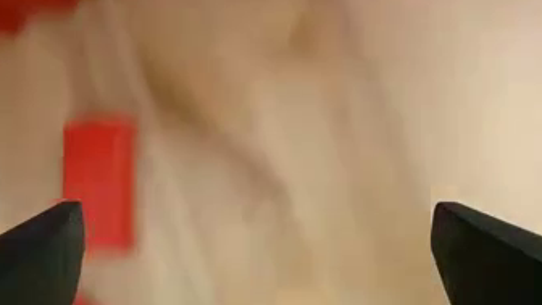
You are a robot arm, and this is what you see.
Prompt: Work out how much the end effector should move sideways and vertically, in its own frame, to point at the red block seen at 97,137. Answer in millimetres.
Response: 65 left, then 26 down

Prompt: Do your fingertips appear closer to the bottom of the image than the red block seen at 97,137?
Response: yes

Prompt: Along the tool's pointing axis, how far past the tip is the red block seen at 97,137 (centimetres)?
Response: 12.3

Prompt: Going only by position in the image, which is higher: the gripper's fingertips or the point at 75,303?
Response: the gripper's fingertips

